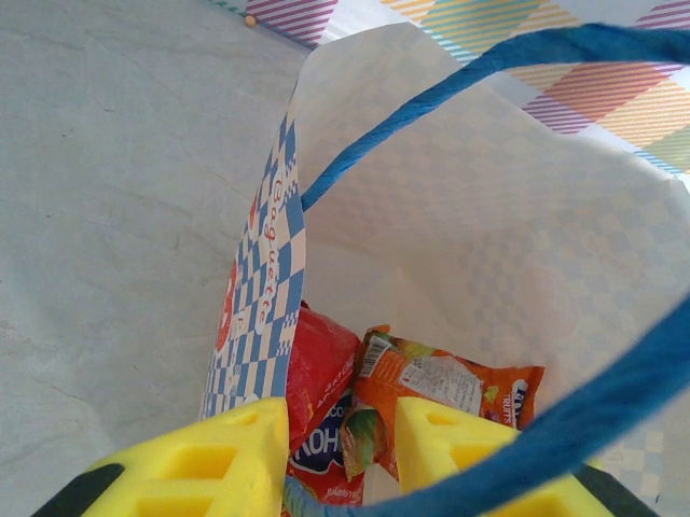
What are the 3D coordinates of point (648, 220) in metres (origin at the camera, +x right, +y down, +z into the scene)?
(0.153, -0.020, 0.207)

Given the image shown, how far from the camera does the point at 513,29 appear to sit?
439 millimetres

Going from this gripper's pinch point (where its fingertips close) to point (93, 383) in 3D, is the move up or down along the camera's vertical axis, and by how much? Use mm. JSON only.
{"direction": "down", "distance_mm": 59}

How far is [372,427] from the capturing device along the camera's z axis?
310 mm

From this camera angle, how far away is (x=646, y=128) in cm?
52.7

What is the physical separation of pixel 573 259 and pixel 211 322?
0.279 m

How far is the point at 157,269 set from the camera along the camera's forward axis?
0.359 m

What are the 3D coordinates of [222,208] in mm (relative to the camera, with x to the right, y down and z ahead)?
(-108, -48, 395)

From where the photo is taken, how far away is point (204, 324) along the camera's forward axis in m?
0.362

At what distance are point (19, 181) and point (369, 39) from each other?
1.059ft

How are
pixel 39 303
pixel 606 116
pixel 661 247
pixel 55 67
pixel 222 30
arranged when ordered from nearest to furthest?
pixel 661 247 < pixel 39 303 < pixel 55 67 < pixel 222 30 < pixel 606 116

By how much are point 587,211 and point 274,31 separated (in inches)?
16.01

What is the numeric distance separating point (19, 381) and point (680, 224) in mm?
418

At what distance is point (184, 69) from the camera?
417 mm

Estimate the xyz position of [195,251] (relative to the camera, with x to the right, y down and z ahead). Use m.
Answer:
(-0.127, -0.008, 0.375)

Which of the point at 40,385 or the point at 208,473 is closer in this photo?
the point at 208,473

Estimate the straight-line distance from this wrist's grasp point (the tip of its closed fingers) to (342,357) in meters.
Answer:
0.181

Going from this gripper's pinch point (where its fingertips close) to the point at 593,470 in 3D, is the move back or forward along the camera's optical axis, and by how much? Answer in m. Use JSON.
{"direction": "back", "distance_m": 0.032}

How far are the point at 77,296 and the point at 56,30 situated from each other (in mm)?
245

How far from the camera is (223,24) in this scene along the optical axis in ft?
1.473

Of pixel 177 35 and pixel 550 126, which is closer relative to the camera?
pixel 177 35

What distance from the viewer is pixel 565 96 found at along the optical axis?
504 millimetres

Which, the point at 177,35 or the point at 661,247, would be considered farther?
the point at 177,35

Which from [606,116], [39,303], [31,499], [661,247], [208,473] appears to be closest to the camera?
[208,473]

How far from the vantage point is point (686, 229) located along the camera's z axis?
0.647 feet

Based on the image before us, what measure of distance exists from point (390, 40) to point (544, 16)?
1.191 ft

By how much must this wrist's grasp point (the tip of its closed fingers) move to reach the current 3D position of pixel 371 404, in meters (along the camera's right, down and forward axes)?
(0.023, 0.071, 0.217)
